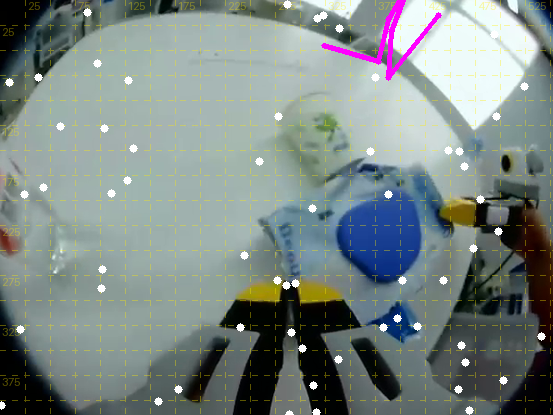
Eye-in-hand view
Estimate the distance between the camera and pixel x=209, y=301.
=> 12.2cm.
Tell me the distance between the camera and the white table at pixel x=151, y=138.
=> 15.9cm.
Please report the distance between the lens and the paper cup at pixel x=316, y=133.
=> 16.3cm.
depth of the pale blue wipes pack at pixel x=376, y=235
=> 13.4cm.
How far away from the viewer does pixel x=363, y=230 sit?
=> 13.3cm.
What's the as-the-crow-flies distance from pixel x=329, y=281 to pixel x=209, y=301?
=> 8.5cm.
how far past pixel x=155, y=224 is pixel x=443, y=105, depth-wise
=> 119.3cm.
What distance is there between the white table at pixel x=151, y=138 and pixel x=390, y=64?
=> 273.8cm.
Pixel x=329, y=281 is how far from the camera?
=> 12.1cm.
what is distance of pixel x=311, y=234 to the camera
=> 12.4cm.
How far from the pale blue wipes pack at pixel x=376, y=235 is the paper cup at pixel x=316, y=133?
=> 10.0cm.
